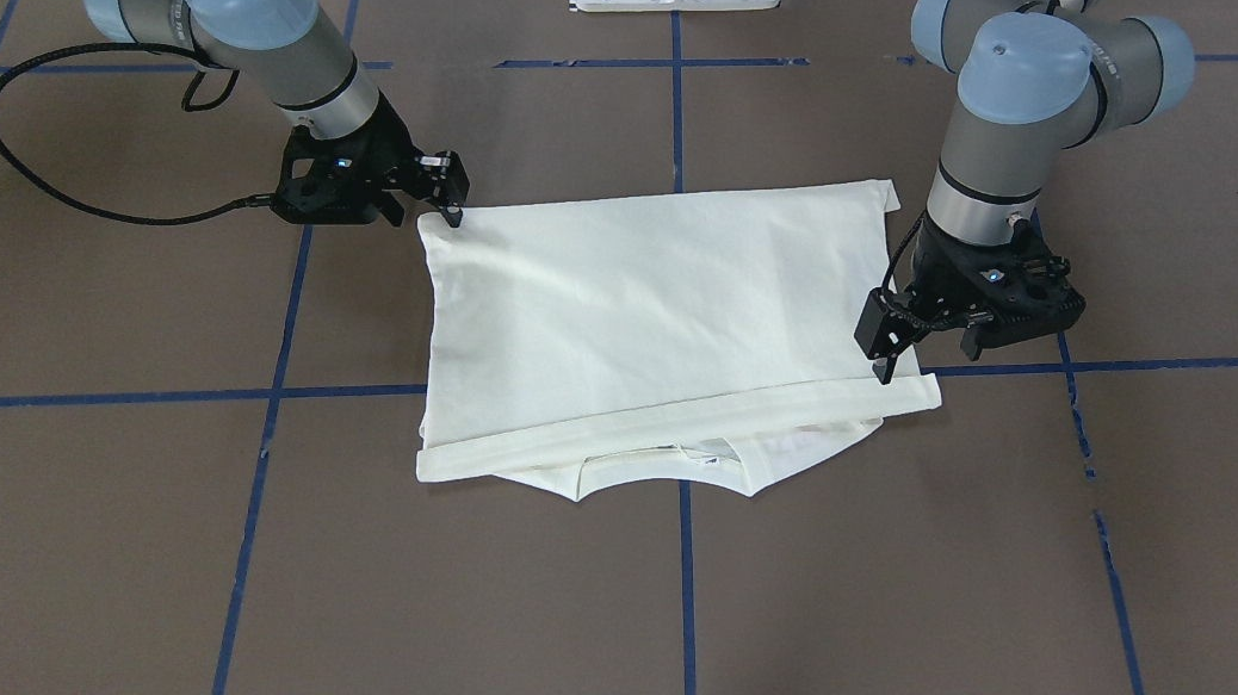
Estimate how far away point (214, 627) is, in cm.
72.4
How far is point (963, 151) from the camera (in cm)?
56.8
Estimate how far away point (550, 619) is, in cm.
73.5
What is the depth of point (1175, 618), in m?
0.758
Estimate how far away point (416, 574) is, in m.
0.750
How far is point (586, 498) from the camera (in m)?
0.776
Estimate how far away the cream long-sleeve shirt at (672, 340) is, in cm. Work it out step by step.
True size ≈ 31.2 cm
Opposite edges: (663, 193), (682, 488)
Apparent size = √((682 − 663)² + (488 − 193)²) = 296 px
Focal length ≈ 820 px
Depth = focal length × true size ÷ apparent size = 820 × 31.2 ÷ 296 = 86.4 cm
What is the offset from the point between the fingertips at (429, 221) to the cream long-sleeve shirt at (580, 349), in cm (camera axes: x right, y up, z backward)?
16.7, -13.2, 4.2
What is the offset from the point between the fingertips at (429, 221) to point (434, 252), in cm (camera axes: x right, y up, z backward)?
1.1, -3.3, 1.6
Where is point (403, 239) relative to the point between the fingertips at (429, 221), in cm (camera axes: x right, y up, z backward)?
-3.3, -1.8, -1.2
